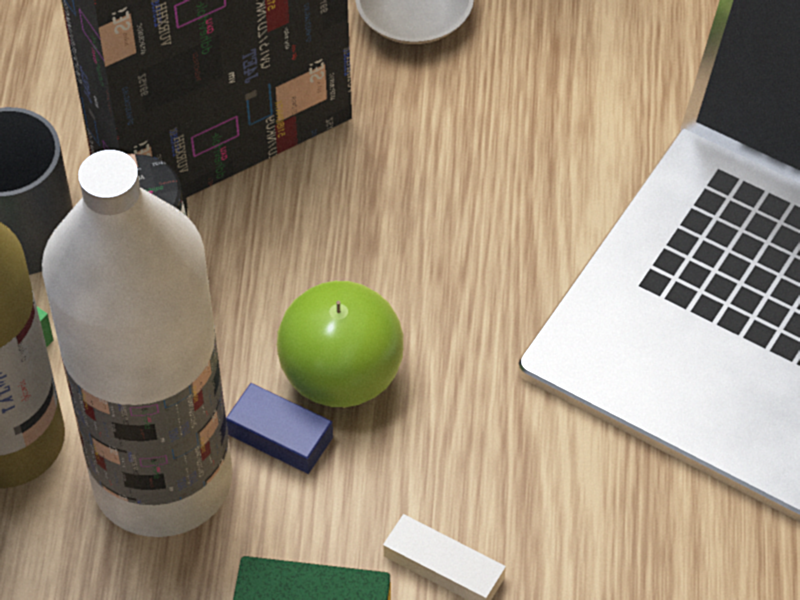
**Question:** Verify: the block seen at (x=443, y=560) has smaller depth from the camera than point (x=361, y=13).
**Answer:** Yes

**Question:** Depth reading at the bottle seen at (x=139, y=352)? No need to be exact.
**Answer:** Approximately 1.3 metres

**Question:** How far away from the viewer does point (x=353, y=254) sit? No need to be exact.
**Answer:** Approximately 1.6 metres

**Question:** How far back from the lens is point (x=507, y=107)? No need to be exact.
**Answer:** Approximately 1.6 metres

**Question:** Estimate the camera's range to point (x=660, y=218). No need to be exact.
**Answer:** Approximately 1.6 metres

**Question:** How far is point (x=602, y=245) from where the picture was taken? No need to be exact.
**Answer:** Approximately 1.6 metres

